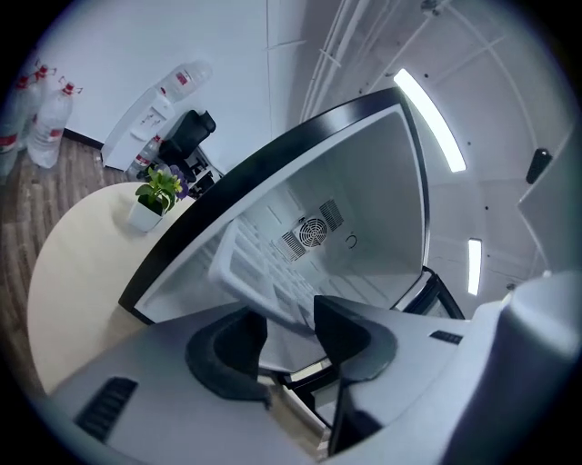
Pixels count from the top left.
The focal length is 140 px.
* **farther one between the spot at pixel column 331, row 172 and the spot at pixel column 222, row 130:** the spot at pixel column 222, row 130
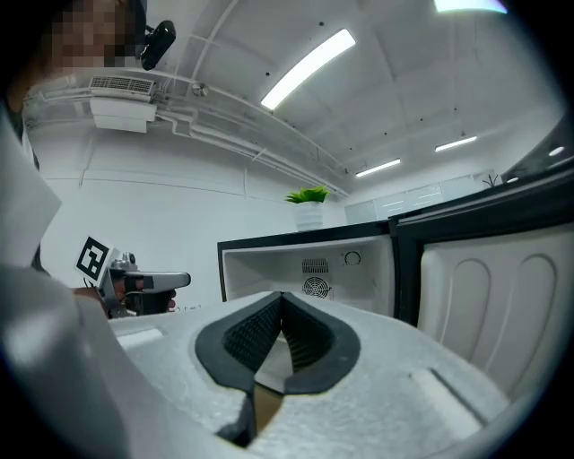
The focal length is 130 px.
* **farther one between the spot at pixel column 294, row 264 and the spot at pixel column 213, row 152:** the spot at pixel column 213, row 152
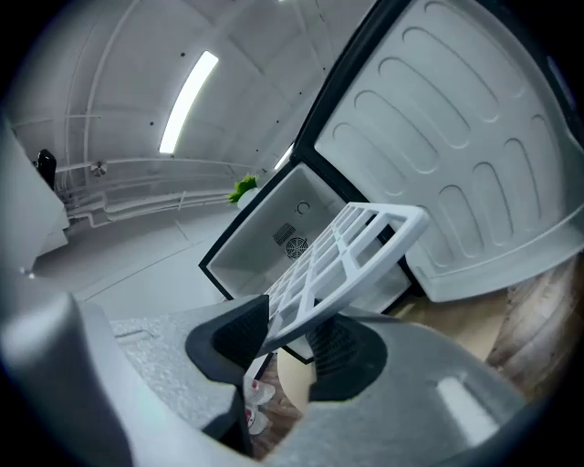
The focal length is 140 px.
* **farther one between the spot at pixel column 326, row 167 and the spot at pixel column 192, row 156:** the spot at pixel column 192, row 156
